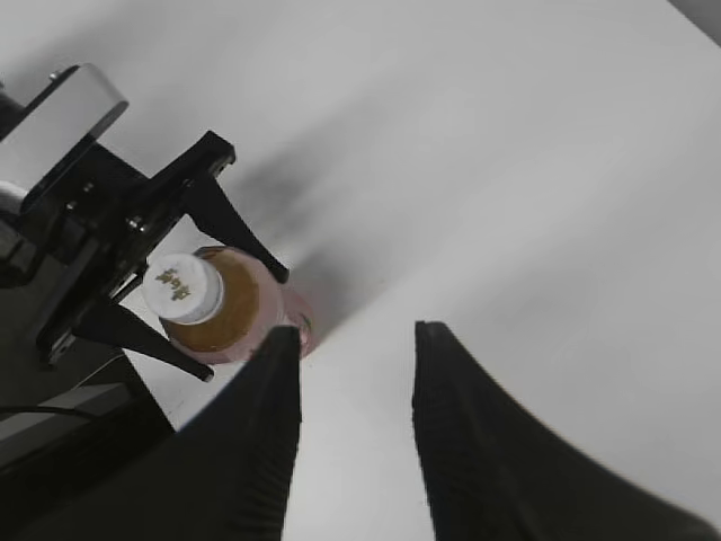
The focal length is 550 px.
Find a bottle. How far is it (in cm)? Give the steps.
Location: (242, 304)
Endpoints: (221, 247), (232, 360)
Apparent span = √((232 − 221)² + (360 − 247)²) = 114 px
Actual span ≈ 5.8 cm
Distance = focal length × actual span / apparent span = 550 × 5.8 / 114 = 28.0 cm
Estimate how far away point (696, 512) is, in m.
0.40
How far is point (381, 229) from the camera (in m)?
0.46
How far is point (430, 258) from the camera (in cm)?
45.5
